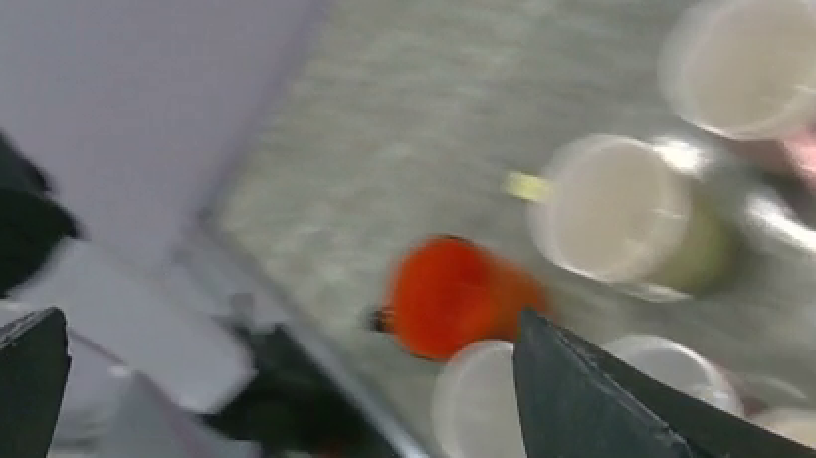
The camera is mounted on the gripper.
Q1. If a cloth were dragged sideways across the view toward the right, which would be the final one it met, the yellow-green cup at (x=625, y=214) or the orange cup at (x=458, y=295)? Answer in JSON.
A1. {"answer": "the yellow-green cup"}

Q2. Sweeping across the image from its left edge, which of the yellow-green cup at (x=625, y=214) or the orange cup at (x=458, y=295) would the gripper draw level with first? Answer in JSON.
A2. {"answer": "the orange cup"}

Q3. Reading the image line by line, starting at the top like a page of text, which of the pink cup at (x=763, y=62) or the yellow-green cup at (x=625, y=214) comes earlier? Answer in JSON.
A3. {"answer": "the pink cup"}

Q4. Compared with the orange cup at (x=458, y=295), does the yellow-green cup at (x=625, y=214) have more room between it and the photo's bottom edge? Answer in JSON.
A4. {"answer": "yes"}

